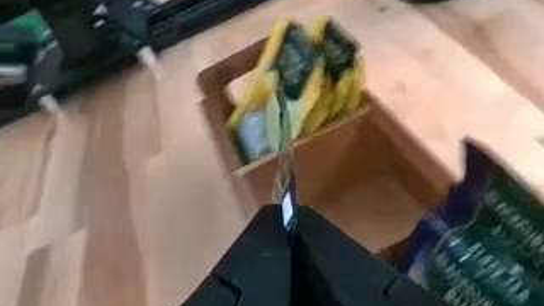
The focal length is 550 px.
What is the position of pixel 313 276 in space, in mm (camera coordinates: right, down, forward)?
(6, 18, 82)

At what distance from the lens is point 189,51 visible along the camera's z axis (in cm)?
50.8

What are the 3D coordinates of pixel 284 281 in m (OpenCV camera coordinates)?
(0.002, 0.017, 0.074)

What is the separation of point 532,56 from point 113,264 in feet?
0.884

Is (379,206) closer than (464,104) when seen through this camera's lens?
Yes

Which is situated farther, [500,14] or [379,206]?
[500,14]

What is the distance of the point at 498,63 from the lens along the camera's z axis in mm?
328

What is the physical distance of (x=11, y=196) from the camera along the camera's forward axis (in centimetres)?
42.6

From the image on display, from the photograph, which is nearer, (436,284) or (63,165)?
(436,284)

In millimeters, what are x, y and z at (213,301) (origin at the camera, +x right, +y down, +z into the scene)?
(-7, 18, 67)

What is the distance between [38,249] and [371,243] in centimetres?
22.4

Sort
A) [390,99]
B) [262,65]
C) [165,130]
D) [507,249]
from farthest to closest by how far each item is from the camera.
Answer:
[165,130], [390,99], [262,65], [507,249]

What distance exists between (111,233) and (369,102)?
0.181 m

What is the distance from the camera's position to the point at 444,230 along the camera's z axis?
0.593 ft

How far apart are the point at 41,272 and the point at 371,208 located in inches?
8.15

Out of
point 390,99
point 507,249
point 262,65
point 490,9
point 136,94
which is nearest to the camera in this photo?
point 507,249

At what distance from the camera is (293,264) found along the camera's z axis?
3.35 inches

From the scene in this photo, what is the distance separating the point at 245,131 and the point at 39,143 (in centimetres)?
26.5

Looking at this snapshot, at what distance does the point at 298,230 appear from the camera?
0.092m

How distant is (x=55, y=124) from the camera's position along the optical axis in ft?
1.625

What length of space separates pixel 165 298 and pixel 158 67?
0.275 m

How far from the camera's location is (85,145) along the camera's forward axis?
444mm

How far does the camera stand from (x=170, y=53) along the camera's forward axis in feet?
1.705
